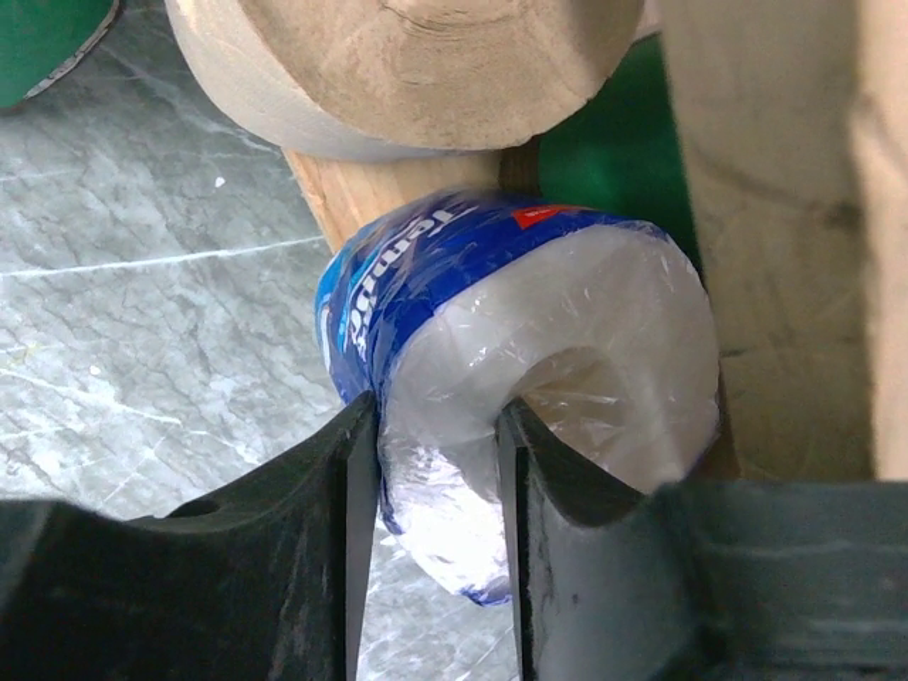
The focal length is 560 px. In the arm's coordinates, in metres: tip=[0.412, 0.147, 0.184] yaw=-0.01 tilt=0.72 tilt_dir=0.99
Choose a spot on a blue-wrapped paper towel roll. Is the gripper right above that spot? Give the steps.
Blue-wrapped paper towel roll: at (471, 301)
Spot straight below the gripper: (453, 399)
Error right in the image ≈ -0.003 m
Error up in the image ≈ 0.031 m
Image right, in the arm's axes = (cos(yaw), sin(yaw)) = (cos(-0.01), sin(-0.01)) = (1.000, -0.010)
Image up, in the arm's axes = (-sin(yaw), cos(yaw)) = (0.010, 1.000)
Move = error right × image right + error up × image up = -0.003 × (1.000, -0.010) + 0.031 × (0.010, 1.000) = (-0.003, 0.031) m
Goal = tip + move = (0.412, 0.147) + (-0.003, 0.031) = (0.409, 0.178) m
Length of the move = √((-0.003)² + 0.031²) = 0.031 m
Lined up (within 0.02 m)? 0.031 ≥ 0.02, so no
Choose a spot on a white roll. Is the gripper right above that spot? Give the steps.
White roll: at (355, 78)
Spot straight below the gripper: (453, 399)
Error right in the image ≈ -0.023 m
Error up in the image ≈ 0.077 m
Image right, in the arm's axes = (cos(yaw), sin(yaw)) = (cos(-0.01), sin(-0.01)) = (1.000, -0.010)
Image up, in the arm's axes = (-sin(yaw), cos(yaw)) = (0.010, 1.000)
Move = error right × image right + error up × image up = -0.023 × (1.000, -0.010) + 0.077 × (0.010, 1.000) = (-0.022, 0.077) m
Goal = tip + move = (0.412, 0.147) + (-0.022, 0.077) = (0.390, 0.224) m
Length of the move = √((-0.022)² + 0.077²) = 0.080 m
Lined up (within 0.02 m)? 0.080 ≥ 0.02, so no
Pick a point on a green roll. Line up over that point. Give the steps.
Green roll: at (46, 34)
Spot straight below the gripper: (453, 399)
Error right in the image ≈ -0.093 m
Error up in the image ≈ 0.100 m
Image right, in the arm's axes = (cos(yaw), sin(yaw)) = (cos(-0.01), sin(-0.01)) = (1.000, -0.010)
Image up, in the arm's axes = (-sin(yaw), cos(yaw)) = (0.010, 1.000)
Move = error right × image right + error up × image up = -0.093 × (1.000, -0.010) + 0.100 × (0.010, 1.000) = (-0.092, 0.101) m
Goal = tip + move = (0.412, 0.147) + (-0.092, 0.101) = (0.320, 0.248) m
Length of the move = √((-0.092)² + 0.101²) = 0.137 m
Already lined up (within 0.02 m)? 0.137 ≥ 0.02, so no
